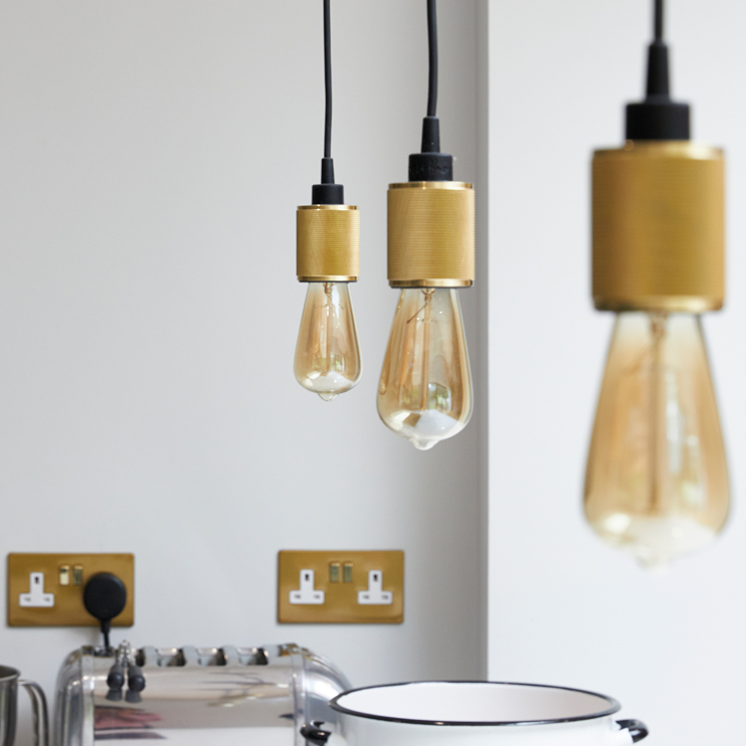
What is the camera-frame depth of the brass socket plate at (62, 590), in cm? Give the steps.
Edges: (6, 590), (133, 590)
True size across the line of sight ~ 14.2 cm
Size in the image = 133 - 6 = 127 px
Focal length ~ 3350 px
Distance = focal length * true size / size in the image = 3350 * 14.2 / 127 = 374.6 cm
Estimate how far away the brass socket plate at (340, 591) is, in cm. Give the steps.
Edges: (277, 586), (403, 587)
True size across the line of sight ~ 14.2 cm
Size in the image = sqrt((403 - 277)**2 + (587 - 586)**2) = 126 px
Distance = focal length * true size / size in the image = 3350 * 14.2 / 126 = 377.5 cm
